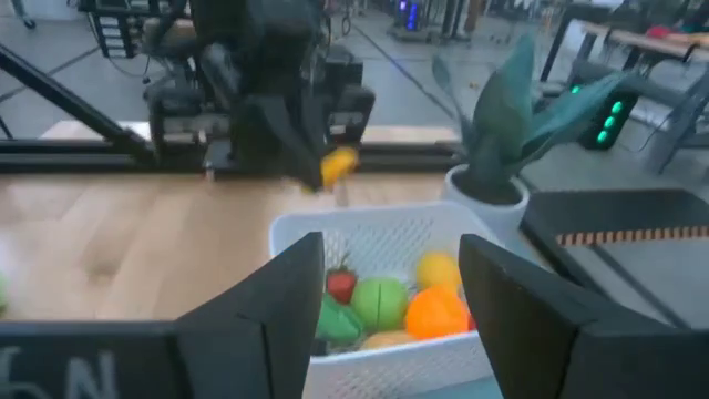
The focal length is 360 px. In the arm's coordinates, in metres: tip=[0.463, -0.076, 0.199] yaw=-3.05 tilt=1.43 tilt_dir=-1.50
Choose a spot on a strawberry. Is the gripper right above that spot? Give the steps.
Strawberry: pixel (340, 283)
Spot straight below the gripper: below the image
Error right in the image ≈ -0.007 m
Error up in the image ≈ 0.166 m
Image right, in the arm's axes = (cos(yaw), sin(yaw)) = (cos(-3.05), sin(-3.05)) = (-0.996, -0.091)
Image up, in the arm's axes = (-sin(yaw), cos(yaw)) = (0.091, -0.996)
Move = error right × image right + error up × image up = -0.007 × (-0.996, -0.091) + 0.166 × (0.091, -0.996) = (0.022, -0.165) m
Goal = tip + move = (0.463, -0.076) + (0.022, -0.165) = (0.485, -0.241) m
Distance to move = √(0.022² + (-0.165)²) = 0.166 m
Lined up (within 0.02 m)? 0.166 ≥ 0.02, so no
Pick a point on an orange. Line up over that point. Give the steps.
Orange: pixel (437, 314)
Spot straight below the gripper: below the image
Error right in the image ≈ 0.073 m
Error up in the image ≈ 0.126 m
Image right, in the arm's axes = (cos(yaw), sin(yaw)) = (cos(-3.05), sin(-3.05)) = (-0.996, -0.091)
Image up, in the arm's axes = (-sin(yaw), cos(yaw)) = (0.091, -0.996)
Move = error right × image right + error up × image up = 0.073 × (-0.996, -0.091) + 0.126 × (0.091, -0.996) = (-0.061, -0.132) m
Goal = tip + move = (0.463, -0.076) + (-0.061, -0.132) = (0.402, -0.208) m
Distance to move = √((-0.061)² + (-0.132)²) = 0.145 m
Lined up before moving (within 0.02 m)? 0.145 ≥ 0.02, so no
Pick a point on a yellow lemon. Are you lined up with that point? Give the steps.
Yellow lemon: pixel (437, 270)
Spot straight below the gripper: below the image
Error right in the image ≈ 0.085 m
Error up in the image ≈ 0.183 m
Image right, in the arm's axes = (cos(yaw), sin(yaw)) = (cos(-3.05), sin(-3.05)) = (-0.996, -0.091)
Image up, in the arm's axes = (-sin(yaw), cos(yaw)) = (0.091, -0.996)
Move = error right × image right + error up × image up = 0.085 × (-0.996, -0.091) + 0.183 × (0.091, -0.996) = (-0.068, -0.190) m
Goal = tip + move = (0.463, -0.076) + (-0.068, -0.190) = (0.395, -0.266) m
Distance to move = √((-0.068)² + (-0.190)²) = 0.202 m
Lined up (within 0.02 m)? 0.202 ≥ 0.02, so no
